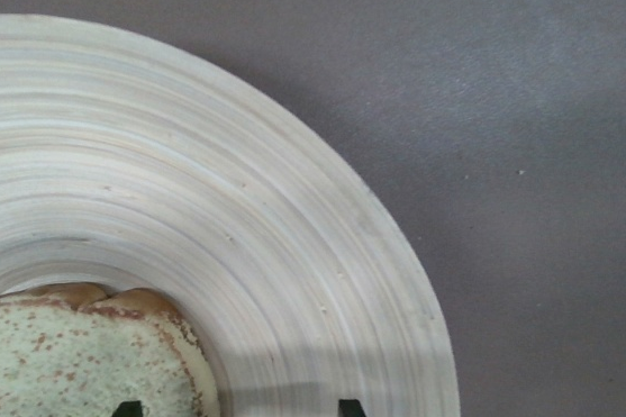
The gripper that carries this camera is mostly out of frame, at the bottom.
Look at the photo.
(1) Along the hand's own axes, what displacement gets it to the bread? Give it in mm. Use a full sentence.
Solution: I can touch the bread with my fingertips by moving 84 millimeters to the left, 15 millimeters up and 2 millimeters forward.
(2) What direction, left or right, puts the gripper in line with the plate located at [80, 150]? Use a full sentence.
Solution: To line up with the plate, the gripper must shift left.
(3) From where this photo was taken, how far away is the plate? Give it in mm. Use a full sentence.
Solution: In camera coordinates, the plate has a depth of 148 millimeters.
